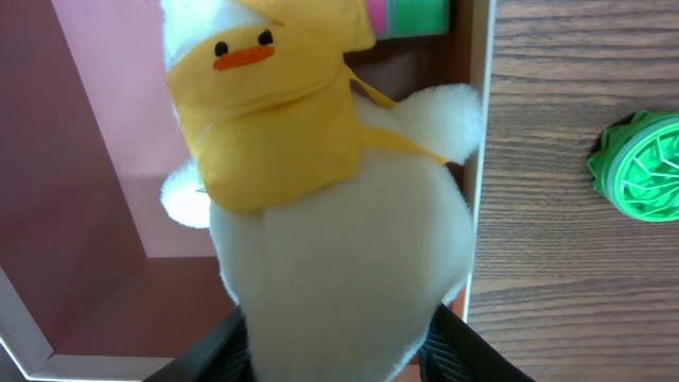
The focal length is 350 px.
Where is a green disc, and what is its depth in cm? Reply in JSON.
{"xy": [632, 166], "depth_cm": 15.8}
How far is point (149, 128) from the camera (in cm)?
19.5
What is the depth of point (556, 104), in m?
0.17
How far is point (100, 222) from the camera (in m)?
0.20
